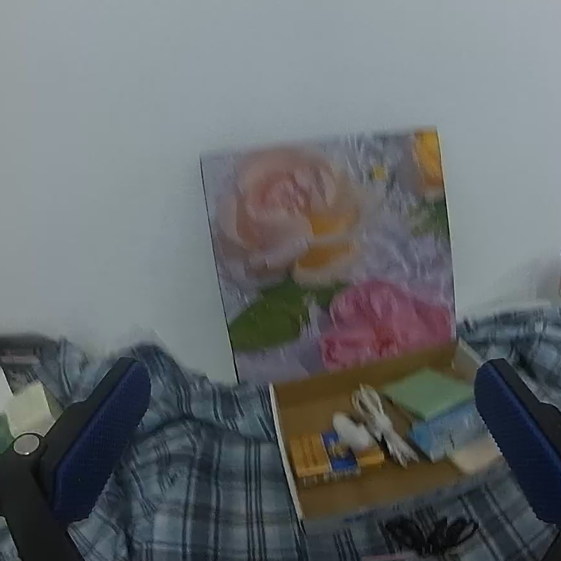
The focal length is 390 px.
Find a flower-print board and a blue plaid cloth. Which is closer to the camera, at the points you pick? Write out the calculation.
Flower-print board: pixel (332, 244), depth ≈ 47.2 cm
Blue plaid cloth: pixel (193, 538), depth ≈ 26.6 cm
Depths: 26.6 < 47.2
Answer: blue plaid cloth
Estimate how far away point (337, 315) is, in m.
0.481
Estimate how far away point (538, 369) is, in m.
0.410
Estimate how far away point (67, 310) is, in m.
0.473
